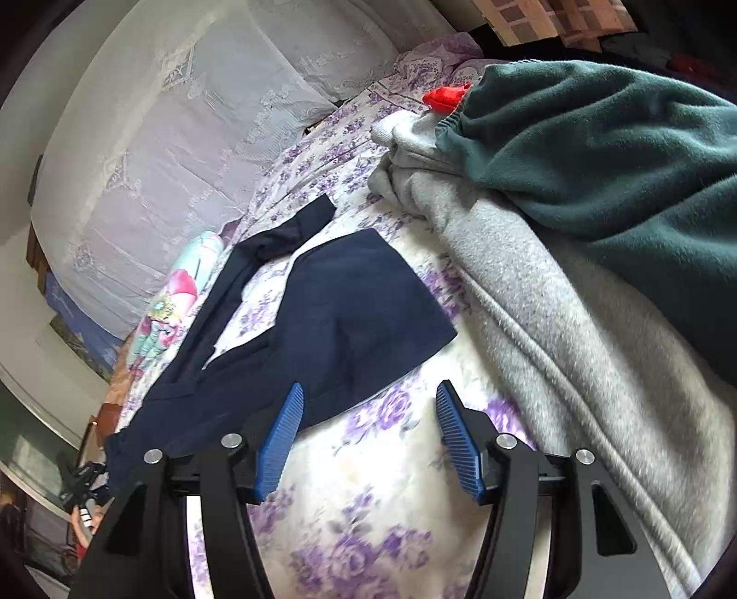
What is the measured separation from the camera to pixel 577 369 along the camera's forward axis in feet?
0.238

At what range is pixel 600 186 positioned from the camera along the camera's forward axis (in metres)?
0.082

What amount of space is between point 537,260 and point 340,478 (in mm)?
137

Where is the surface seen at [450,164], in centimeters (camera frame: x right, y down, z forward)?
(5.6, -10.7, 17.7)

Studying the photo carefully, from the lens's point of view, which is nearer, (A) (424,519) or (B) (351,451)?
(A) (424,519)

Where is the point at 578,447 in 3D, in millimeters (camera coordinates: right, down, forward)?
(67, 43, 66)

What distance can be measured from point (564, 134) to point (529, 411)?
124 mm

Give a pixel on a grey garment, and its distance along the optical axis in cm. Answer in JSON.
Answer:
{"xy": [552, 322], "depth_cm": 8.7}

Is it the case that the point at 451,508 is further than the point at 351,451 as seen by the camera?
No

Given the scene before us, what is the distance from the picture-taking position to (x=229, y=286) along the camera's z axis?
1.348 ft

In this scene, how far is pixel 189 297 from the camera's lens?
68.1 cm

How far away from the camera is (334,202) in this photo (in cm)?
44.1

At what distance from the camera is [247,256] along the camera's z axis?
42.2cm

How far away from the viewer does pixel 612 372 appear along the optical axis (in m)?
0.063

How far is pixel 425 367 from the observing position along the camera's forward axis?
0.141m

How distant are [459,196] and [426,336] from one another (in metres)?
0.096

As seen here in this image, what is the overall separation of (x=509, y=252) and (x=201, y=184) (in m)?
0.990
